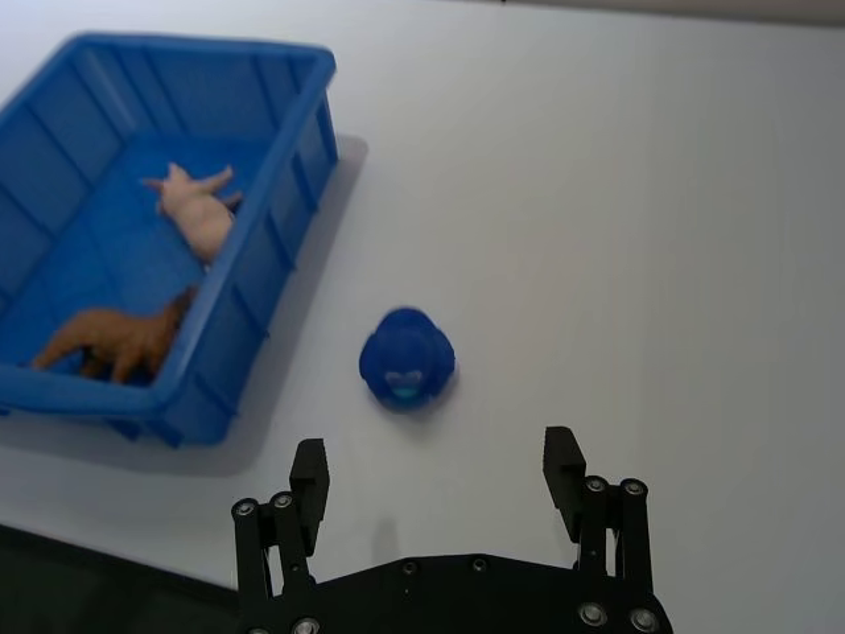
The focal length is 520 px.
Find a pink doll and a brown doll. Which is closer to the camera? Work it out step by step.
Pink doll: at (200, 213), depth ≈ 29.6 cm
Brown doll: at (120, 337), depth ≈ 25.1 cm
Depths: 25.1 < 29.6
Closer: brown doll
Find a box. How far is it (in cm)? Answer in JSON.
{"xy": [200, 50], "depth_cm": 32.0}
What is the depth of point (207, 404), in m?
0.235
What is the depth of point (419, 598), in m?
0.104
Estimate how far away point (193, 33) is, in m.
0.458
